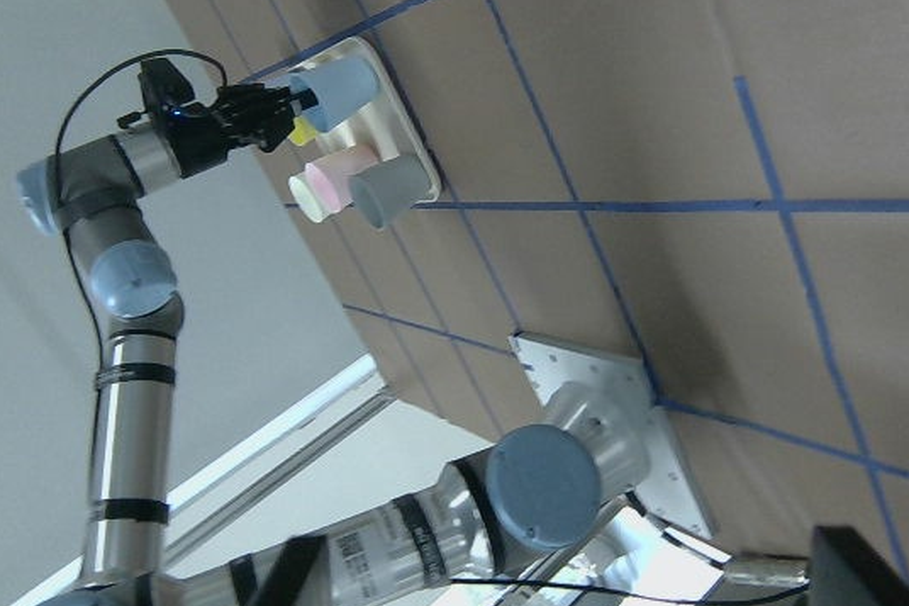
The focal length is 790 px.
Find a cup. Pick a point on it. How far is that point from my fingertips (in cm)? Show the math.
Where the fingertips would meet: pixel (566, 549), depth ~ 16.0 cm
Cup: pixel (390, 187), depth ~ 95.0 cm
Forward = object depth - fingertip depth = 95.0 - 16.0 = 79.0 cm
Right of the fingertips ~ -15.4 cm
Down from the fingertips ~ -15.1 cm
Straight-line distance = sqrt(forward**2 + right**2 + down**2) = sqrt(79.0**2 + (-15.4)**2 + (-15.1)**2) = 81.9 cm
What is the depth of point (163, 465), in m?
0.802
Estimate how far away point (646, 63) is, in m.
0.601
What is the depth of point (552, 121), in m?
0.732
